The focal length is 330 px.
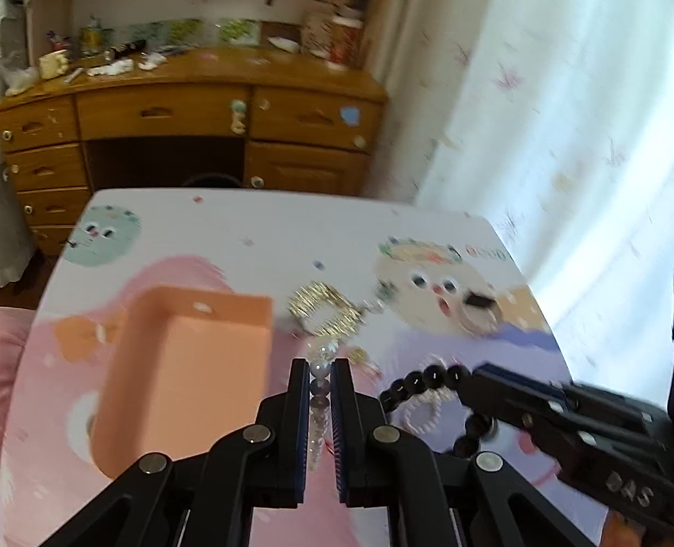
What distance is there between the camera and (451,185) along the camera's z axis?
582 mm

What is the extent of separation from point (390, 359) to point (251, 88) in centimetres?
69.7

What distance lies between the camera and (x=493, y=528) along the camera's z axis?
0.154 ft

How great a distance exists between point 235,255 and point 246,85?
54.0 cm

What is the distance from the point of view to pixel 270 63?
0.804m

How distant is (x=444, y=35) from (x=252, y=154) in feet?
1.863

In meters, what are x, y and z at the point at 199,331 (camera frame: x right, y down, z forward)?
(-0.131, 0.055, 0.296)

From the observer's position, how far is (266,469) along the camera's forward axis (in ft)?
0.228

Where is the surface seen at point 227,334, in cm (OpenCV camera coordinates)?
(-10.4, 5.7, 30.0)

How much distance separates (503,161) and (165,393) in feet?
1.981

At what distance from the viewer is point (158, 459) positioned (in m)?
0.065

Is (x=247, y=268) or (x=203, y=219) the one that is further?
(x=203, y=219)

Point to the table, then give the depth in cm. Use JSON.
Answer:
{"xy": [218, 237], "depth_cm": 38.7}

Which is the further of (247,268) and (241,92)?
(241,92)

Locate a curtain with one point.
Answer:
[586,107]

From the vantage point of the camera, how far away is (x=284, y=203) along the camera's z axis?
0.461 meters

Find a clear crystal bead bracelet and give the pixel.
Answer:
(318, 406)

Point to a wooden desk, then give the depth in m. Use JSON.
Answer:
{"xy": [185, 107], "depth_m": 0.694}

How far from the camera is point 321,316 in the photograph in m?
0.343

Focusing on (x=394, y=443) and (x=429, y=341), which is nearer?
(x=394, y=443)

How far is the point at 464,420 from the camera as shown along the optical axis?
0.296m

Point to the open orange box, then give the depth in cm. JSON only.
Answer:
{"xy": [191, 352], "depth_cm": 27.9}
